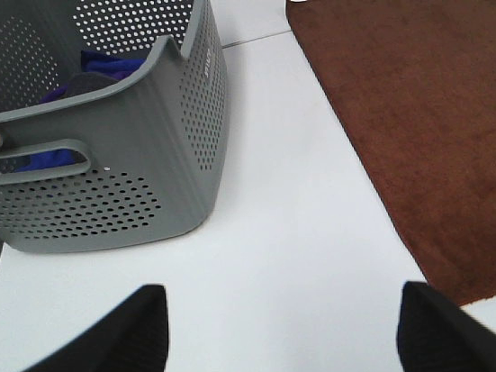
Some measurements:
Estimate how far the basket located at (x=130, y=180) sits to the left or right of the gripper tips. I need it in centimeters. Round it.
Close to 13 centimeters to the left.
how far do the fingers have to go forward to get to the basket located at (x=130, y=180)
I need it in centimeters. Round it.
Around 26 centimeters to go.
